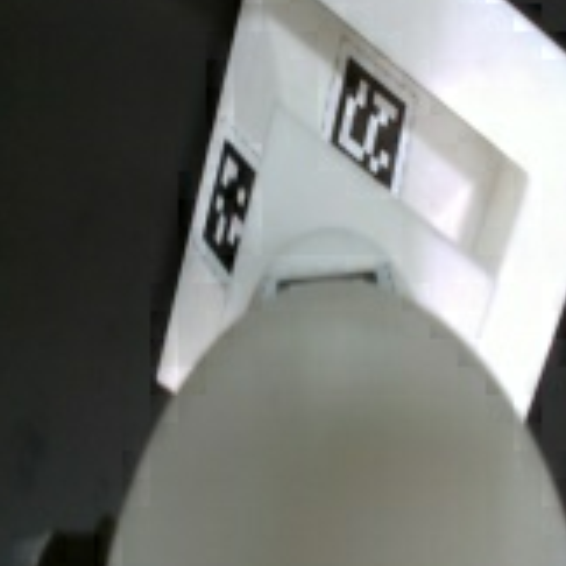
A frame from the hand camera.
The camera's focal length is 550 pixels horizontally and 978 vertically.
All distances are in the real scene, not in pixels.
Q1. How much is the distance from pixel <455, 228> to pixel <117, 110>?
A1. 0.117 meters

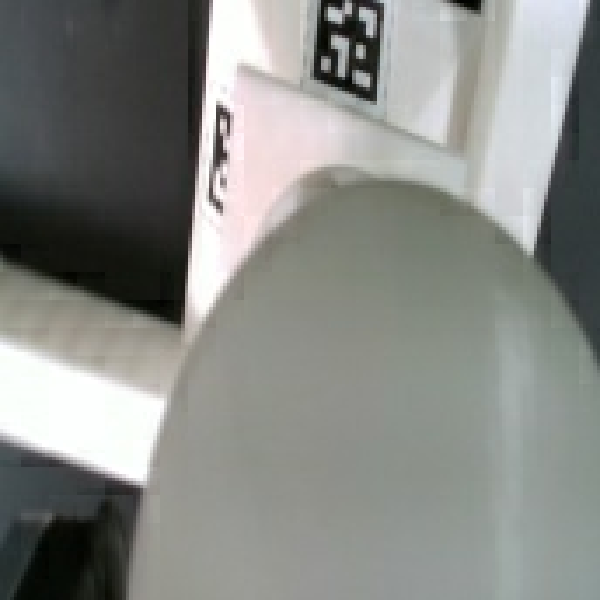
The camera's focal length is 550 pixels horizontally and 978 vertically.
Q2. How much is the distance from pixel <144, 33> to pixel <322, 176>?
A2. 0.091 meters

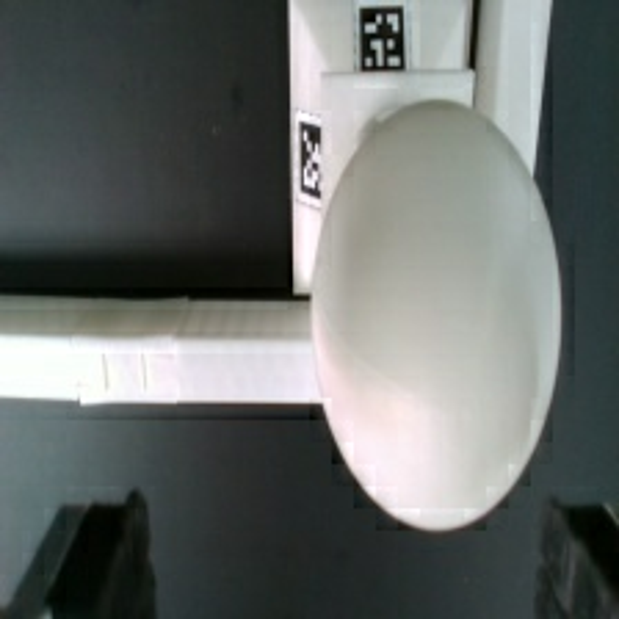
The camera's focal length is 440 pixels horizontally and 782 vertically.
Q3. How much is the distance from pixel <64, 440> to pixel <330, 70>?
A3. 0.208 meters

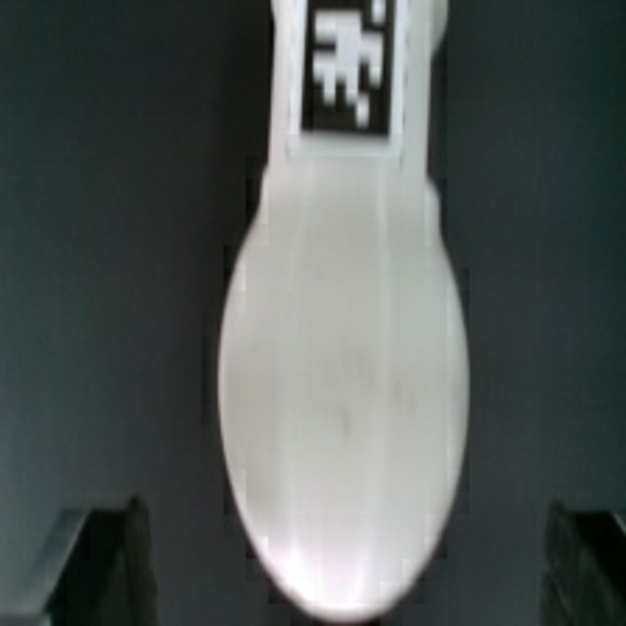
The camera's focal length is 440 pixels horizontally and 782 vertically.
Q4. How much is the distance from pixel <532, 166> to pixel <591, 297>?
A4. 0.031 meters

